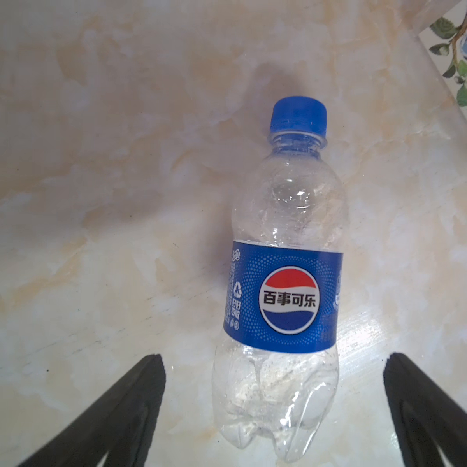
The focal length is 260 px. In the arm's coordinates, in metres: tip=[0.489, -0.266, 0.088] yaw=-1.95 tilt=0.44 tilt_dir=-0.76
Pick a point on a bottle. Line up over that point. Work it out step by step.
Bottle: pixel (292, 295)
Where the gripper would land: (262, 345)
Error right in the image ≈ 0.014 m
Error up in the image ≈ 0.019 m
Image right, in the arm's axes = (cos(yaw), sin(yaw)) = (cos(-1.95), sin(-1.95)) = (-0.370, -0.929)
Image up, in the arm's axes = (-sin(yaw), cos(yaw)) = (0.929, -0.370)
Move = error right * image right + error up * image up = 0.014 * (-0.370, -0.929) + 0.019 * (0.929, -0.370) = (0.012, -0.020) m
New position = tip + move = (0.489, -0.266) + (0.012, -0.020) = (0.501, -0.286) m
Distance to move = sqrt(0.012^2 + (-0.020)^2) = 0.023 m
Lined up before moving (within 0.02 m)? 0.023 >= 0.02, so no
